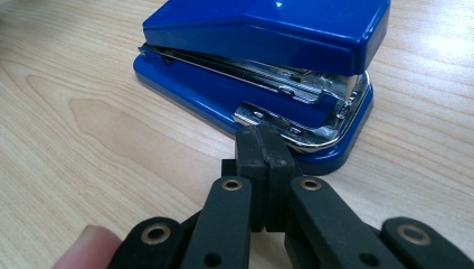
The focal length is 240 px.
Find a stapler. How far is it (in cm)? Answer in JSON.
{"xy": [299, 95], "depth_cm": 10.9}
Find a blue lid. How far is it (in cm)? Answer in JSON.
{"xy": [321, 36], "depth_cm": 7.7}
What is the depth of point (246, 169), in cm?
7.5
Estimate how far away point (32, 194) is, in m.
0.128
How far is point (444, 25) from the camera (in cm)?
13.3
